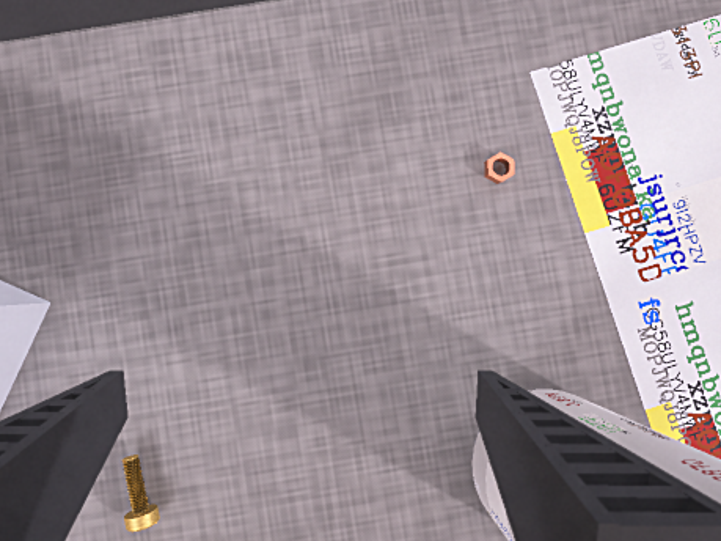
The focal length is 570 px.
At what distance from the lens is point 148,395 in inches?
8.11

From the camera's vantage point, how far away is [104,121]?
0.207m

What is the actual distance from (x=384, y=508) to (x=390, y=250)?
0.304ft

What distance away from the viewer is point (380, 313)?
21.2cm

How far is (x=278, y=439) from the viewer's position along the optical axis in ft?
0.685

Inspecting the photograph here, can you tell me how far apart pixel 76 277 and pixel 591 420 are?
0.582 ft

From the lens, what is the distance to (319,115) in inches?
8.36

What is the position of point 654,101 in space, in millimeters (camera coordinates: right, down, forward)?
(111, -64, 221)

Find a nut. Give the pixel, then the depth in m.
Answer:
(492, 173), 0.211 m

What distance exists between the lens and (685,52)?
22.2cm

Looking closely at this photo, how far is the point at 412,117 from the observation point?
21.5 centimetres

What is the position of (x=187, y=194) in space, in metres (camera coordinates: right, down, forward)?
(-0.064, -0.028, 0.209)

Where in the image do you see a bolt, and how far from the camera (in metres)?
[137, 497], 0.197 metres

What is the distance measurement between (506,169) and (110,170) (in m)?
0.148

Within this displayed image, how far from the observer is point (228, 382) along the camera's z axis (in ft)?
0.682
